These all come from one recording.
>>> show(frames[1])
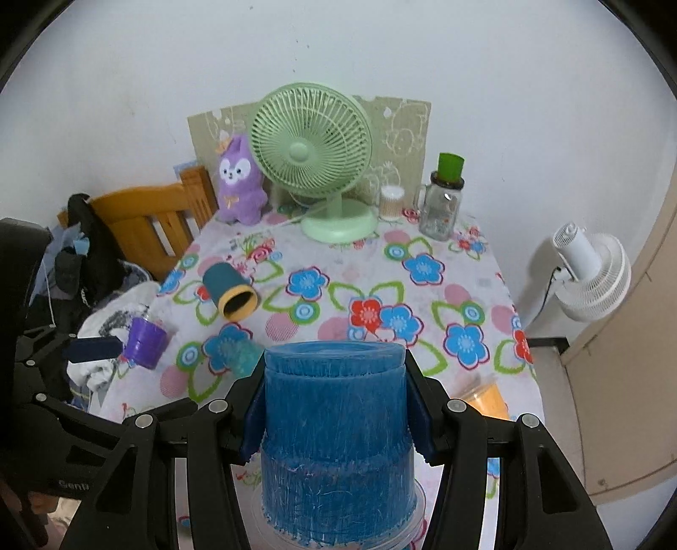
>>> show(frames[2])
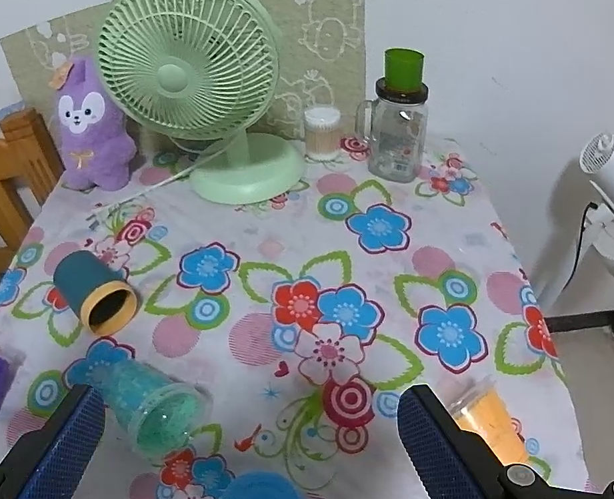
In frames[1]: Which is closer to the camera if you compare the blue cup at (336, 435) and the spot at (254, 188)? Looking at the blue cup at (336, 435) and the spot at (254, 188), the camera sits closer to the blue cup at (336, 435).
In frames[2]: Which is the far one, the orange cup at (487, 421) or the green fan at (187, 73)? Out of the orange cup at (487, 421) and the green fan at (187, 73), the one further from the camera is the green fan.
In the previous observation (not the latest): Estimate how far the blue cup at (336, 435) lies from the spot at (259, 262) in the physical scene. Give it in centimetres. Measured in 3D, the distance from the spot at (259, 262) to the blue cup at (336, 435) is 48.4 cm.
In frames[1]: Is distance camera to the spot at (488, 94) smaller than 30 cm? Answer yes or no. no
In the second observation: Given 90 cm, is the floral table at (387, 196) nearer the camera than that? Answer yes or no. yes
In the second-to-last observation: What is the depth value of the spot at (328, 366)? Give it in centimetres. The spot at (328, 366) sits 7.1 cm from the camera.
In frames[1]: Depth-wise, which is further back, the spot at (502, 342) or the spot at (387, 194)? Looking at the spot at (502, 342) and the spot at (387, 194), the one further back is the spot at (387, 194).
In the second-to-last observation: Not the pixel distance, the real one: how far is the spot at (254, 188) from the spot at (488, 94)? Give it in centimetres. The vector from the spot at (254, 188) to the spot at (488, 94) has a length of 60.5 cm.
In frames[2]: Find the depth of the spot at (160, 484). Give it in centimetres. The distance from the camera to the spot at (160, 484) comes out to 30.2 cm.
